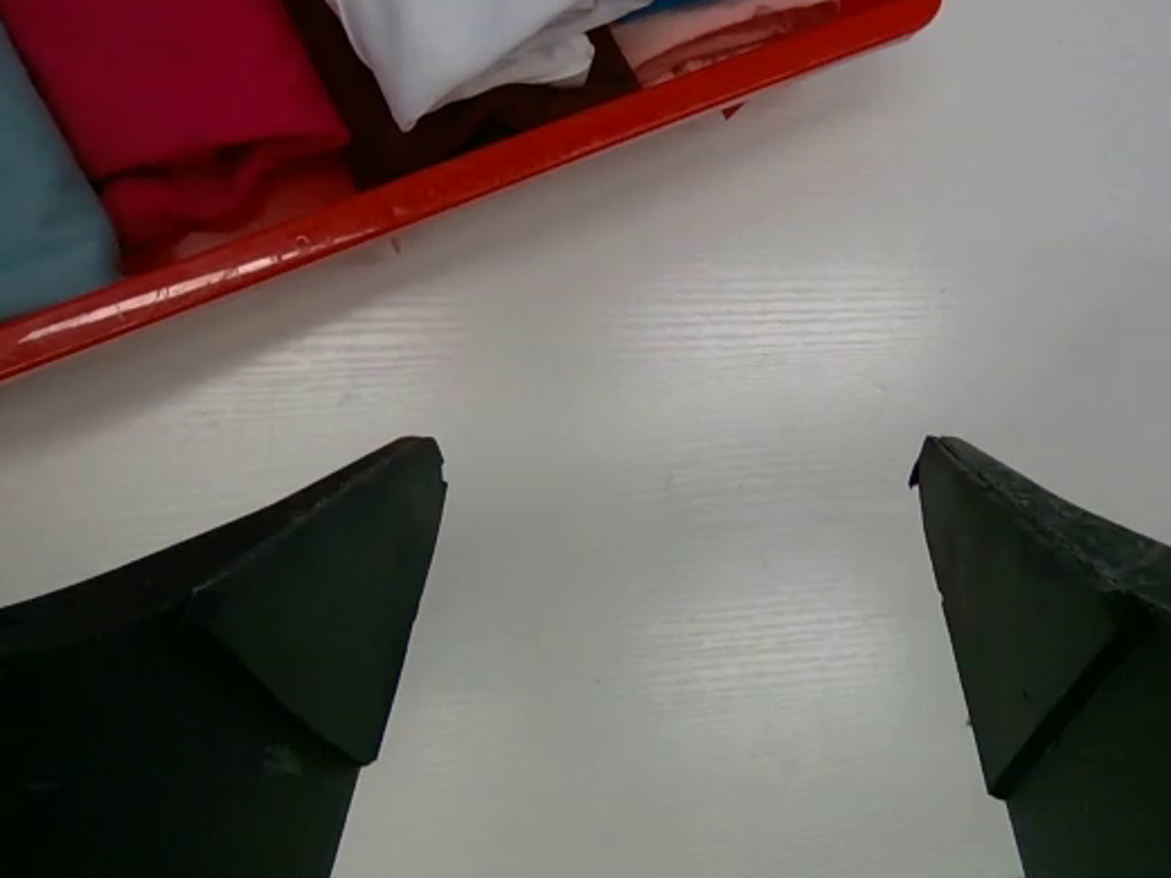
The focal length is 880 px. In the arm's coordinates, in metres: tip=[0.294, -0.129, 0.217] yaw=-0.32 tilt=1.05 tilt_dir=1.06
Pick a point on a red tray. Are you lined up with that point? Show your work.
Red tray: at (550, 156)
Going straight down, the gripper lands at: (534, 465)
Error right in the image ~ -0.006 m
Error up in the image ~ 0.097 m
Image right, in the arm's axes = (cos(yaw), sin(yaw)) = (cos(-0.32), sin(-0.32)) = (0.949, -0.315)
Image up, in the arm's axes = (-sin(yaw), cos(yaw)) = (0.315, 0.949)
Move = error right * image right + error up * image up = -0.006 * (0.949, -0.315) + 0.097 * (0.315, 0.949) = (0.025, 0.094) m
New position = tip + move = (0.294, -0.129) + (0.025, 0.094) = (0.319, -0.035) m
Length of the move = sqrt(0.025**2 + 0.094**2) = 0.097 m
Lined up (within 0.02 m)? 0.097 >= 0.02, so no
